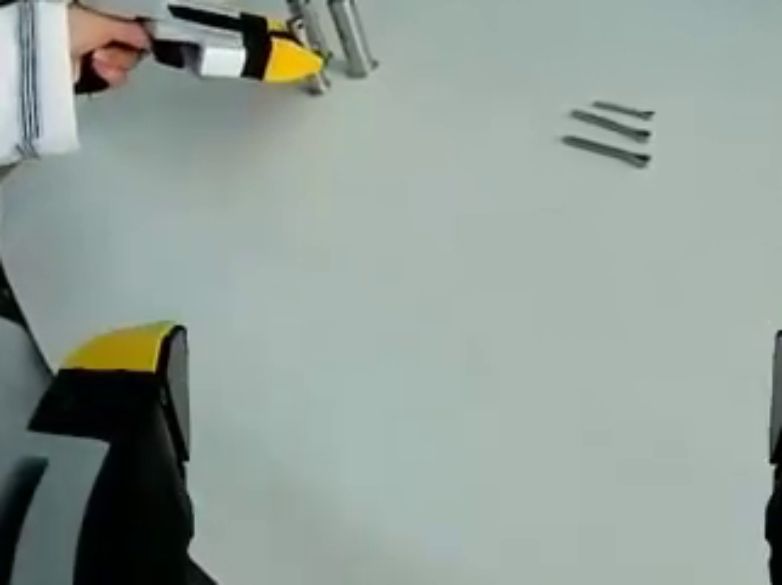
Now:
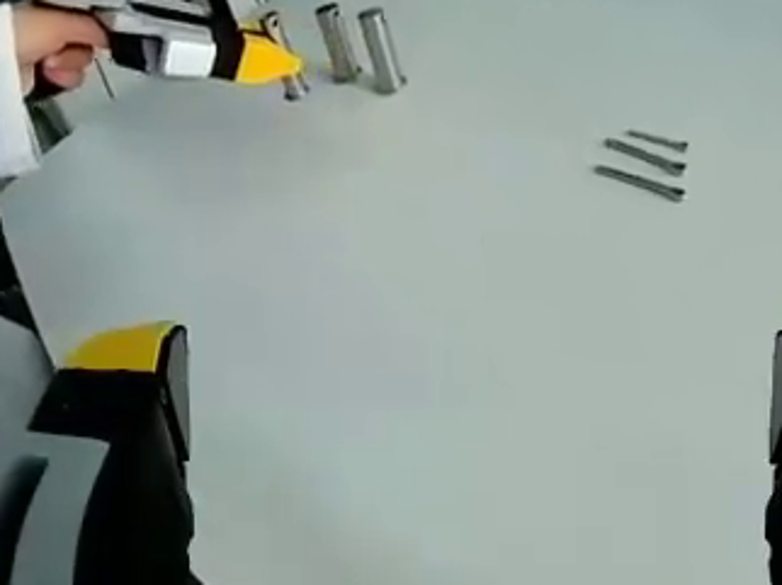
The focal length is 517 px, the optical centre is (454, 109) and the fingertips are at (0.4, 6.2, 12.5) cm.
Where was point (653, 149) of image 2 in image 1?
[619, 118]
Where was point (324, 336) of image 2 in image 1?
[307, 315]
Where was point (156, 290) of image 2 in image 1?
[146, 282]
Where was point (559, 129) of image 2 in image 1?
[530, 105]
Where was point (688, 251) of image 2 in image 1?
[656, 219]
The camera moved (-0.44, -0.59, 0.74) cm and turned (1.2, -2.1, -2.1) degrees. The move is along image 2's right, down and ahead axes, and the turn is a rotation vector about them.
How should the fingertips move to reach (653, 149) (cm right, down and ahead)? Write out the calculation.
Match in image 1: (619, 118)
Lens distortion: too large to triangulate
Estimated depth ≈ 28.3 cm
Right of the camera ≈ 11.5 cm
Down from the camera ≈ 2.3 cm
From the fingertips = (right, down, depth) - fingertips = (11.5, 2.3, 28.3) - (0.4, 6.2, 12.5) = (11.1, -3.9, 15.8) cm
Would the fingertips close on that exact spot? no
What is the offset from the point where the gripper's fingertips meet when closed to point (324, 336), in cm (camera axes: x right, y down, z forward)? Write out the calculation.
Match in image 1: (307, 315)
Lens distortion: too large to triangulate
Estimated depth ≈ 21.8 cm
Right of the camera ≈ -6.1 cm
Down from the camera ≈ 10.5 cm
From the fingertips = (right, down, depth) - fingertips = (-6.1, 10.5, 21.8) - (0.4, 6.2, 12.5) = (-6.5, 4.3, 9.3) cm
Would the fingertips close on that exact spot? no
